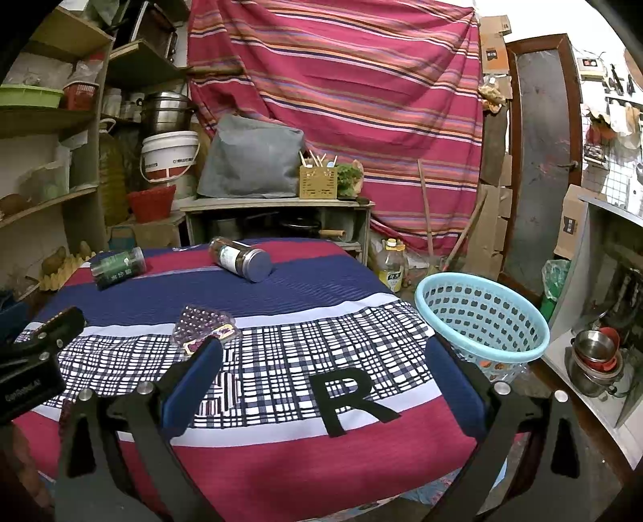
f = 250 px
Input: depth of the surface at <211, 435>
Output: Measured from the camera, the surface at <211, 435> is 15.5 centimetres away.
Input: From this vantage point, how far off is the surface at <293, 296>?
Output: The surface at <293, 296> lies at roughly 37.8 centimetres from the camera.
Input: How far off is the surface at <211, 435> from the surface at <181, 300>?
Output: The estimated distance from the surface at <211, 435> to the surface at <181, 300> is 25.4 centimetres.
